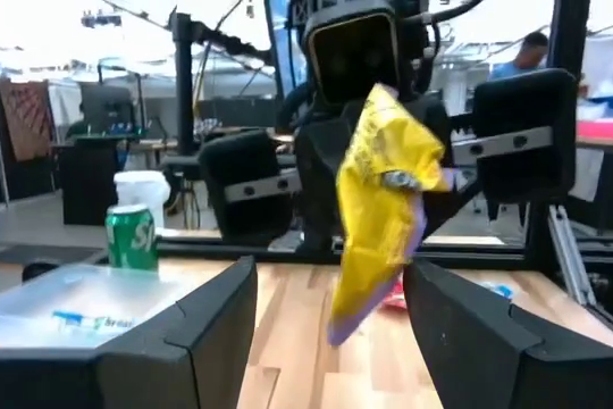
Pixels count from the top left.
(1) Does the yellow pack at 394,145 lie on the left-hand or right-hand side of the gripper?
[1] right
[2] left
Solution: [1] right
